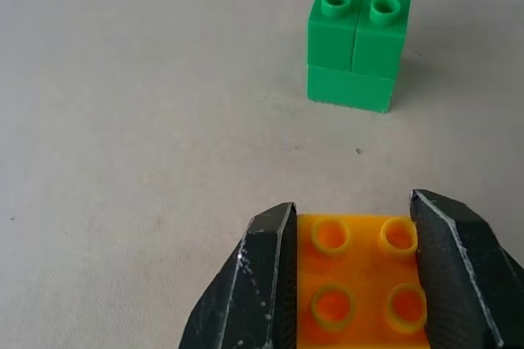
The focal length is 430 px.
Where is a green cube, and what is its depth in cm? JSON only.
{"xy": [339, 0], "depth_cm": 13.8}
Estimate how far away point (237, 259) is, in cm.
7.9
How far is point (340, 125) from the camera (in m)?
0.153
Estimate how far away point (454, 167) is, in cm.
14.5
